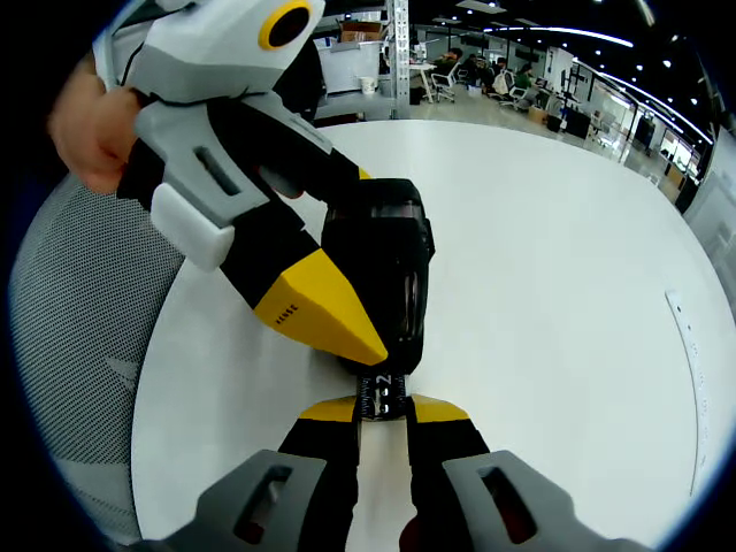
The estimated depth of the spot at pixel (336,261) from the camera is 94 mm.
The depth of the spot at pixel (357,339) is 80 mm.
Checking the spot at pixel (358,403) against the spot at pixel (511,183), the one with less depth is the spot at pixel (358,403).
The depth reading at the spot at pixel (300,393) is 130 mm.
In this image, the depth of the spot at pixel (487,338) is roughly 143 mm.
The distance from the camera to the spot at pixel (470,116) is 2875 mm.
